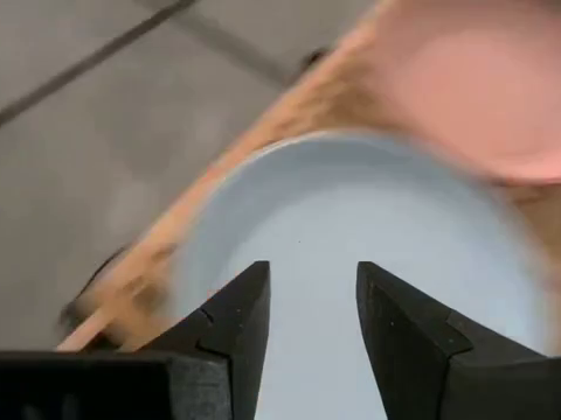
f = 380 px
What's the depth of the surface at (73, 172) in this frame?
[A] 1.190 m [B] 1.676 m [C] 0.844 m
A
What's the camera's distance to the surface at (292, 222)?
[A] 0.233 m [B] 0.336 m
A
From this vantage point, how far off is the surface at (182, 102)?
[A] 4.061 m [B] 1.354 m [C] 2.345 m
B
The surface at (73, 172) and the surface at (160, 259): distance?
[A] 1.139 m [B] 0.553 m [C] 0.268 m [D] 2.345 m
A
